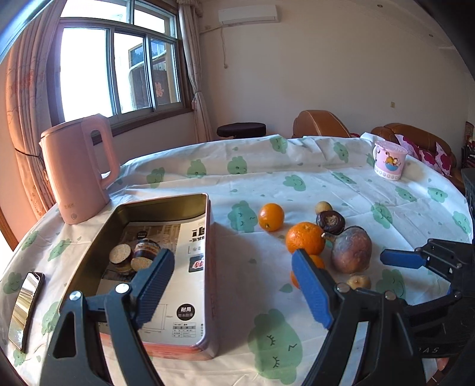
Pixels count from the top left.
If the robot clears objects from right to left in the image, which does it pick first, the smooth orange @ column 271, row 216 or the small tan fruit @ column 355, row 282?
the small tan fruit
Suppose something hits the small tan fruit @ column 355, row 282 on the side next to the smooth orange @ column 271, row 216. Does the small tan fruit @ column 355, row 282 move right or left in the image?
right
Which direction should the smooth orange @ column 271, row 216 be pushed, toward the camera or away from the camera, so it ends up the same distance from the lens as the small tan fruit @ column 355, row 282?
toward the camera
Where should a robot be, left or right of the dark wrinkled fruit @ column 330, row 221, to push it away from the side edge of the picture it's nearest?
right
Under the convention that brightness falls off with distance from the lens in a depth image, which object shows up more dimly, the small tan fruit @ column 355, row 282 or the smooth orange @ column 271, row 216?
the smooth orange
